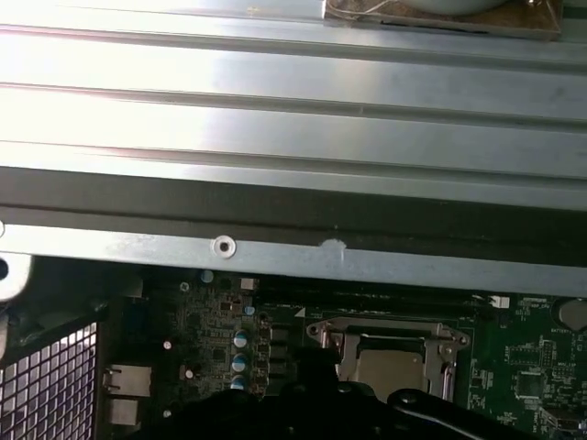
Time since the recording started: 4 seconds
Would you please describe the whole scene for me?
The camera looks down into an open computer case, with a green circuit board and a metal-framed processor socket near the bottom. A ridged silver metal surface fills the upper part of the view, with a metal case edge running across the middle. A dark gripper reaches in from the bottom edge.
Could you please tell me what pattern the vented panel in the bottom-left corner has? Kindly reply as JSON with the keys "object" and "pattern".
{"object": "vented panel", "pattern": "grid mesh"}
i need the depth for the cpu at 390,371
Give it in inches.
About 8.7 inches
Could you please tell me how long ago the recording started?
4 seconds
From where this photo was taken, how far away is pixel 553,300 (inches)?
About 9.0 inches
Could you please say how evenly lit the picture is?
Unevenly; bright above, dark below
From where this photo was taken, how far away is pixel 371,115 (inches)?
About 10.0 inches
From this vantage point, how far off is pixel 448,50 (inches)?
About 9.9 inches
